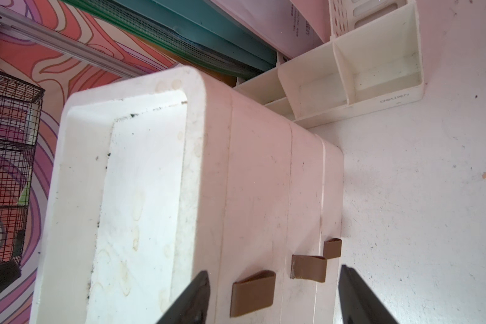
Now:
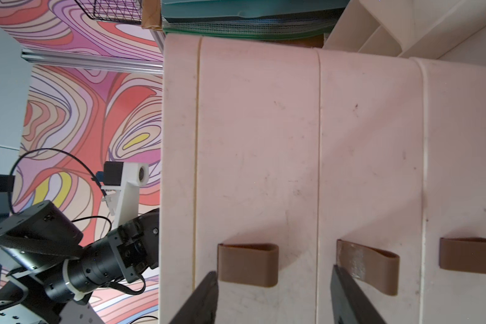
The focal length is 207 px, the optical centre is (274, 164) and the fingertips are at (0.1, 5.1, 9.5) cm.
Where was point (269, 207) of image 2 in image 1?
[264, 240]
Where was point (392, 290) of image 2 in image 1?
[323, 279]
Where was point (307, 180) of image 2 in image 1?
[283, 215]
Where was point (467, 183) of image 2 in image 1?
[331, 211]
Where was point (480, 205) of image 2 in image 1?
[334, 220]
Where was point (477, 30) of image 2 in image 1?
[328, 123]
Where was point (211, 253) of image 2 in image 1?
[228, 294]
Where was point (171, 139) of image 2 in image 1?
[208, 187]
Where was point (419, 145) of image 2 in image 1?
[321, 188]
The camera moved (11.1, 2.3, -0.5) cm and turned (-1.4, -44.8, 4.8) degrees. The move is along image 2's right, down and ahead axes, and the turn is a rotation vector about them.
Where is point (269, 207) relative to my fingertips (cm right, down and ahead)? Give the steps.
Match in image 1: (264, 240)
Lens distortion: small
Without the rotation = (264, 240) rotated by (1.4, 44.8, -4.8) degrees = (470, 252)
Shift in x = 470 - 269 = 201 px
Pixels from centre = 470 - 274 = 196 px
Depth = (focal length * move right - pixels from centre * move ahead) / shift = (207 * 11.1 - 196 * (-0.5)) / 201 = (2297.7 - (-98)) / 201 = 2395.7 / 201 = 11.9 cm
Right of the camera: about -0.3 cm
Down from the camera: about 2.3 cm
Offset = (right, down, depth) - fingertips = (-0.3, 2.3, 11.9) - (0.1, 5.1, 9.5) = (-0.4, -2.8, 2.4) cm
Between the fingers? no
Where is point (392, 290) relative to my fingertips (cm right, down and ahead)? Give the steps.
Match in image 1: (323, 279)
Lens distortion: small
Without the rotation = (323, 279) rotated by (1.4, 44.8, -4.8) degrees = (627, 351)
Shift in x = 627 - 392 = 235 px
Pixels from centre = 627 - 274 = 353 px
Depth = (focal length * move right - pixels from centre * move ahead) / shift = (207 * 11.1 - 353 * (-0.5)) / 235 = (2297.7 - (-176.5)) / 235 = 2474.2 / 235 = 10.5 cm
Right of the camera: about 6.0 cm
Down from the camera: about 6.0 cm
Offset = (right, down, depth) - fingertips = (6.0, 6.0, 10.5) - (0.1, 5.1, 9.5) = (5.9, 0.9, 1.0) cm
Between the fingers? no
